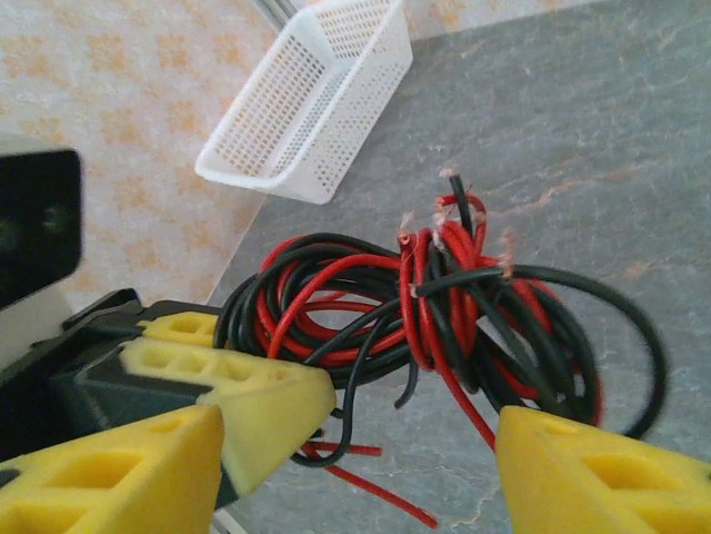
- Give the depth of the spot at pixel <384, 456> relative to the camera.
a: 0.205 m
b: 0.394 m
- b
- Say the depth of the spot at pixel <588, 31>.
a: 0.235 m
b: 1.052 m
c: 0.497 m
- c
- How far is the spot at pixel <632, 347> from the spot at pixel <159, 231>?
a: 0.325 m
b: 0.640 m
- b
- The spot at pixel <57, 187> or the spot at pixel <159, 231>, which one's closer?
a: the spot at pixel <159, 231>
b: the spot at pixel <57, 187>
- b
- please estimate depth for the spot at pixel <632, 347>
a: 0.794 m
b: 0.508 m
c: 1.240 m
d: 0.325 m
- d
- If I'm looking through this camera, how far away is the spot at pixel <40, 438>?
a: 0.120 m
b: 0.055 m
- a
